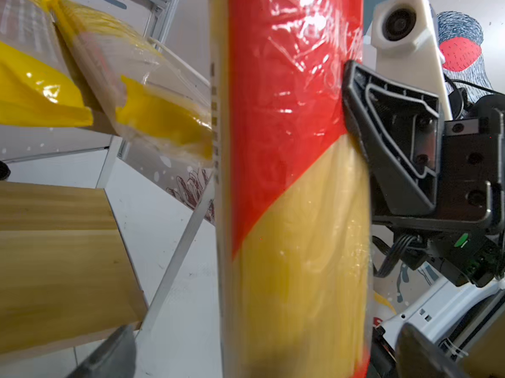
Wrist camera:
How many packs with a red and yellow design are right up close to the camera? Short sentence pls There is one red and yellow pack up close.
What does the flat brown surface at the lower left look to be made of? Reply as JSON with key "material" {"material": "wood"}
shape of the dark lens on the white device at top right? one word Round
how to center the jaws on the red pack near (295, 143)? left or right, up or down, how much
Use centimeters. right 1.2, then up 5.1
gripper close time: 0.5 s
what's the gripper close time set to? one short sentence The gripper close time is 0.5 s.
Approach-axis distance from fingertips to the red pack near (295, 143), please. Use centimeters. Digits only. 3.1
